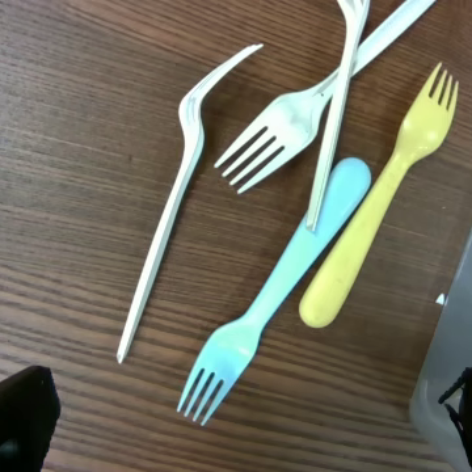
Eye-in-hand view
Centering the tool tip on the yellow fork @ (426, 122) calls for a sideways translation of 89 mm to the right.
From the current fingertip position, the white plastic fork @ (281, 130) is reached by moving 11 mm to the right, 28 mm up and 135 mm forward.
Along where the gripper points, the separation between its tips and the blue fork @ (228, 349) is 100 mm.
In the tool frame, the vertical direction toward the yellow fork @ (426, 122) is up.
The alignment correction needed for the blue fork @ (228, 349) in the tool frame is 15 mm to the left and 76 mm down.
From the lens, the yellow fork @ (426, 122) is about 225 mm away.
